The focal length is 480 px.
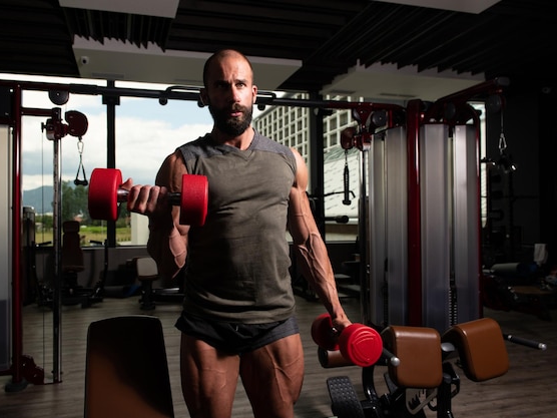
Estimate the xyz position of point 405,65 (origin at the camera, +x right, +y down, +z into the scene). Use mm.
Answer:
(1514, -1711, 5694)

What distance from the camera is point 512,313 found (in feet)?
17.0

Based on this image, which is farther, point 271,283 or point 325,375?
point 325,375

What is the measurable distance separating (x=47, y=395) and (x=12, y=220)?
108 cm

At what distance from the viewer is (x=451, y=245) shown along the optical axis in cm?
339

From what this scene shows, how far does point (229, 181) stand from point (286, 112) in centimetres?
654

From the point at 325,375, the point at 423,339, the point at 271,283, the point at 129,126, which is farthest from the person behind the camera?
the point at 129,126

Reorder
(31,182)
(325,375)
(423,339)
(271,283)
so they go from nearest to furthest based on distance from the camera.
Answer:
(271,283) → (423,339) → (325,375) → (31,182)

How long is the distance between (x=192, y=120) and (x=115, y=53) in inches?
59.1

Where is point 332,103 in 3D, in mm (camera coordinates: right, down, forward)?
(400, -785, 3554)

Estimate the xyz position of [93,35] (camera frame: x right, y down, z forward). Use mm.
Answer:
(-1787, -1676, 4598)

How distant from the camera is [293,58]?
5348 millimetres

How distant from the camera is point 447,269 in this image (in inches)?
133

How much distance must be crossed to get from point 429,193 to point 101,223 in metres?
4.76

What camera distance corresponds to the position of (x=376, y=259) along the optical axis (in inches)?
146

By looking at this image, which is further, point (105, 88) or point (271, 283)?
point (105, 88)

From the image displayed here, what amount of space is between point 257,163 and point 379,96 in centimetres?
551

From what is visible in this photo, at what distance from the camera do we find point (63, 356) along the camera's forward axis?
366 cm

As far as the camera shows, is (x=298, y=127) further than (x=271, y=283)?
Yes

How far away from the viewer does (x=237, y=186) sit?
4.23ft

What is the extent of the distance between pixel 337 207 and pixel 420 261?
375 centimetres

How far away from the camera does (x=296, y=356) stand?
53.9 inches

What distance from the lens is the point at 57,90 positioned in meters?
2.98
